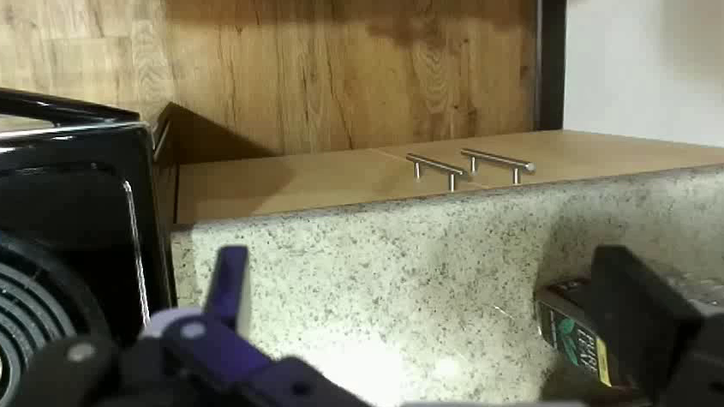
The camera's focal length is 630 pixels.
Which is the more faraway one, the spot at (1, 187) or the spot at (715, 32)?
The spot at (715, 32).
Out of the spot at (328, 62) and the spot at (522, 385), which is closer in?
The spot at (522, 385).
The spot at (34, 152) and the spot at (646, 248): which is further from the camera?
The spot at (646, 248).
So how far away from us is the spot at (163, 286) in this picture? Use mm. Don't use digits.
Four hundred ninety-six millimetres.
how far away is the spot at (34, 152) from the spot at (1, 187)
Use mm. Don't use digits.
Thirty-six millimetres.
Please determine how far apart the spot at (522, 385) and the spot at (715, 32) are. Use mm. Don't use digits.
Seven hundred fifty millimetres.
